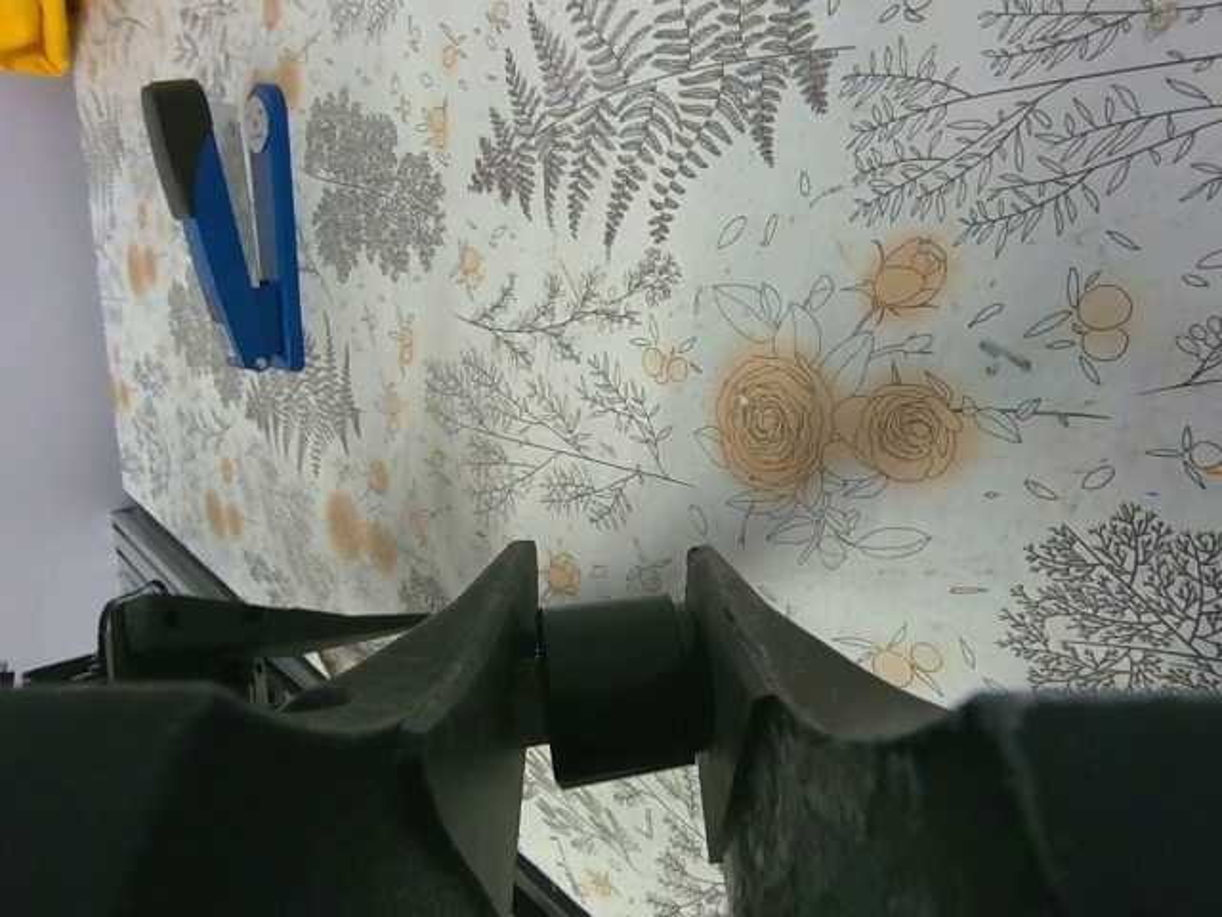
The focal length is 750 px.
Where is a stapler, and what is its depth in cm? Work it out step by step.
Pixel: (249, 276)
Endpoints: (215, 121), (233, 363)
Size in the image = sqrt((233 - 215)^2 + (363 - 121)^2) = 243 px
True size ≈ 12.3 cm
Depth = focal length * true size / size in the image = 750 * 12.3 / 243 = 38.0 cm
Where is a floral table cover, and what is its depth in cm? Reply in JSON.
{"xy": [829, 291], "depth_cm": 20.3}
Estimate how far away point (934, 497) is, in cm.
19.3
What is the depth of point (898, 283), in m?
0.190
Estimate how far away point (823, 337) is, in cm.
20.6
